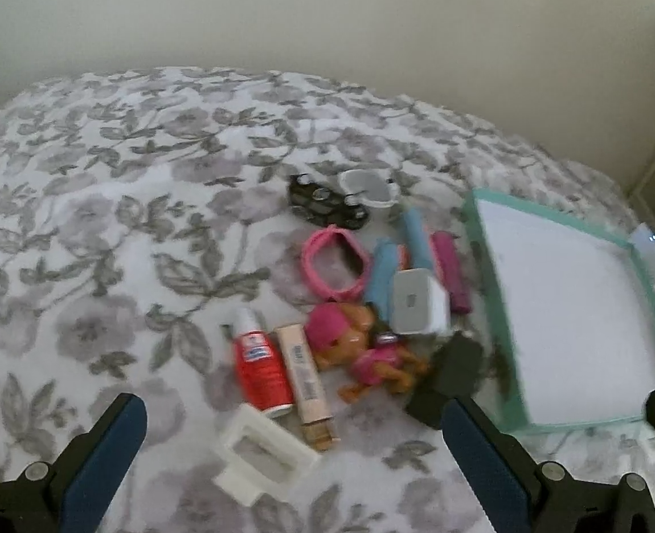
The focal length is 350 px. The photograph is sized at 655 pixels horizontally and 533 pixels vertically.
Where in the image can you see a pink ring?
(335, 270)

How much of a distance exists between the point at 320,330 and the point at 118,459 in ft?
0.471

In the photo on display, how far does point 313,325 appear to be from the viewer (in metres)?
0.209

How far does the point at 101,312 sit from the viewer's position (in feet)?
0.712

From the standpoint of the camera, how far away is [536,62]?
1.446ft

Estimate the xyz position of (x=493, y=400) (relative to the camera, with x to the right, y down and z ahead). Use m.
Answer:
(0.125, 0.095, 0.224)

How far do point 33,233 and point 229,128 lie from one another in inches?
9.73

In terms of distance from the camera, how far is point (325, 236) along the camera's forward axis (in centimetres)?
27.2

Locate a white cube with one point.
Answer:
(417, 307)

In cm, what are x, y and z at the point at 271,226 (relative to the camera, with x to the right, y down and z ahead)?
(-4.6, -3.4, 29.2)

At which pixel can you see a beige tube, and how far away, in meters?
(307,378), 0.196 meters

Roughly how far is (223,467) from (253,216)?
20.2 cm

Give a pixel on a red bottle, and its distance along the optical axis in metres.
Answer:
(258,367), 0.196 metres

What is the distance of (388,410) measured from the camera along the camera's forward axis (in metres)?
0.210

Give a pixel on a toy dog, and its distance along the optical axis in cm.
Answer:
[360, 347], 20.7 cm

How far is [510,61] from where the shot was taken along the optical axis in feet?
1.487

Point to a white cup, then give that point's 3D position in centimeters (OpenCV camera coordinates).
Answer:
[368, 186], at (3.9, -7.5, 32.0)

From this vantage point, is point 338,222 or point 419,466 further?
point 338,222

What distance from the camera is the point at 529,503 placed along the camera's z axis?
55 mm

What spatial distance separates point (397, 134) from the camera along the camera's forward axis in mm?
418

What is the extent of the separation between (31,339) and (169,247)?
0.138 metres

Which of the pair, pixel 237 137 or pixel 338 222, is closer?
pixel 338 222

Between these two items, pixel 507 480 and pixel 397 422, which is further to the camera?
pixel 397 422
